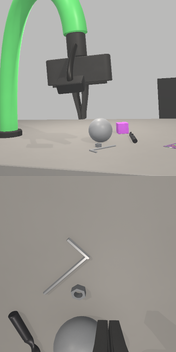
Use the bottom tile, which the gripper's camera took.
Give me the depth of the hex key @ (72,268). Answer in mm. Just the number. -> 172
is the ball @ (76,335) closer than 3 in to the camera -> no
